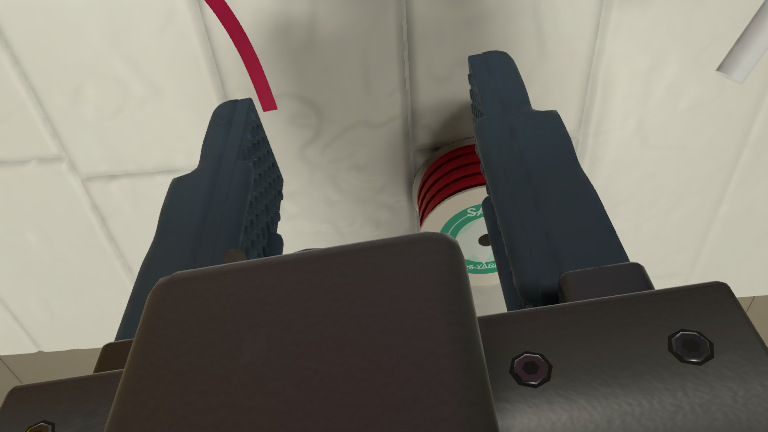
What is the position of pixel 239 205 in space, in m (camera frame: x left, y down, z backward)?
(0.029, -0.002, -0.120)

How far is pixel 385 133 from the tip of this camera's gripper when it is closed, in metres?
0.111

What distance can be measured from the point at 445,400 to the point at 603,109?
0.808ft

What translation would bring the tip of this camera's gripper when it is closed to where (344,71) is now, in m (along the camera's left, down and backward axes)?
(0.012, -0.035, -0.088)

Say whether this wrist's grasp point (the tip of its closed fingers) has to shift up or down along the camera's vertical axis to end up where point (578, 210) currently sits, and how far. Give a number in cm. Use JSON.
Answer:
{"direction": "down", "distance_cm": 2.4}

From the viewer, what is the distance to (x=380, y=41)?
237 millimetres

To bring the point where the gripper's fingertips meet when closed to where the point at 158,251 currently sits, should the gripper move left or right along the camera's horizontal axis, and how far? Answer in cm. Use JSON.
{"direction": "left", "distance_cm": 3.8}

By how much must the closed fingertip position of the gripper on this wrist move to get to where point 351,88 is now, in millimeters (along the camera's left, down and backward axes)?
(10, -29, -94)

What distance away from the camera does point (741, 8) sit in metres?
0.233

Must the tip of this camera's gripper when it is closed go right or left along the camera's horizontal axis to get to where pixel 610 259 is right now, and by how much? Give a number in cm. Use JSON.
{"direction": "right", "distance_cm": 3.8}

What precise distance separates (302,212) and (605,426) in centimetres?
24.5

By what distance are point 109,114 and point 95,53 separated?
2.9 cm

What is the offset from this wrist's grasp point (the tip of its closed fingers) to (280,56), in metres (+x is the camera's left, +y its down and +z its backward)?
(0.038, -0.039, -0.083)

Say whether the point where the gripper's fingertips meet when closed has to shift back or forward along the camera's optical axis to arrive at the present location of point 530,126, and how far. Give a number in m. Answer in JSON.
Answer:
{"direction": "back", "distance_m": 0.039}

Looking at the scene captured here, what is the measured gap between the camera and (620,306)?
0.237 feet

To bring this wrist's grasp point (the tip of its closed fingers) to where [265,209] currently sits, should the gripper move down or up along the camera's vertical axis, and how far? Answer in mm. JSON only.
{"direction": "down", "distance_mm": 23}

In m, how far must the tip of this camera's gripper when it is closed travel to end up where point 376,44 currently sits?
0.092

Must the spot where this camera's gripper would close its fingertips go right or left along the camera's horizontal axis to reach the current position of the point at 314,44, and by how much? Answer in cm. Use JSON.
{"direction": "left", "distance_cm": 2.4}

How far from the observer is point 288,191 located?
28.6 centimetres

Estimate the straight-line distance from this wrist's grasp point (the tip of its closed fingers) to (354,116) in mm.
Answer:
105
